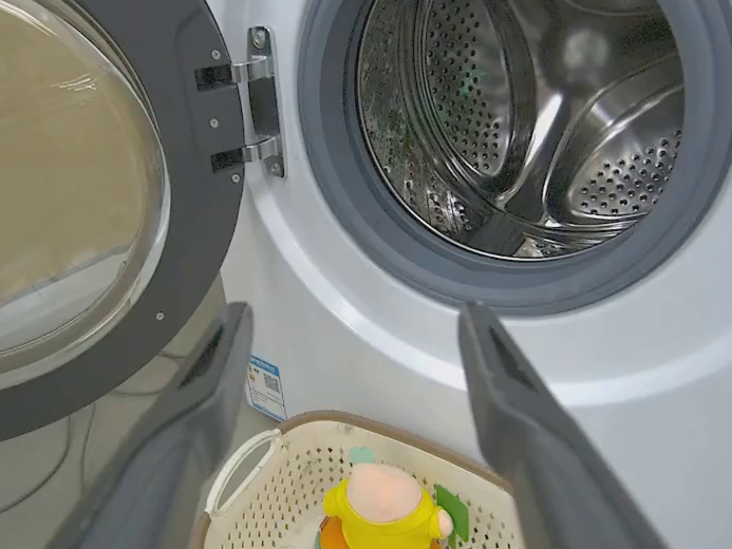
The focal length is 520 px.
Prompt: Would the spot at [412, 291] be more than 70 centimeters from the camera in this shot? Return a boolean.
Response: false

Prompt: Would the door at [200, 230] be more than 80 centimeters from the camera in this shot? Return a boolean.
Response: false

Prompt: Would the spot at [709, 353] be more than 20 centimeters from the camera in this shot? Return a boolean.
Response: true

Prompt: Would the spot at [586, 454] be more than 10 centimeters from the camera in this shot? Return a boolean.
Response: false

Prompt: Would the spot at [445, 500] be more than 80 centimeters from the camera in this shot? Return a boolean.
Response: false

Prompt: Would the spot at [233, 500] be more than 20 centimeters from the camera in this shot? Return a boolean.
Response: true

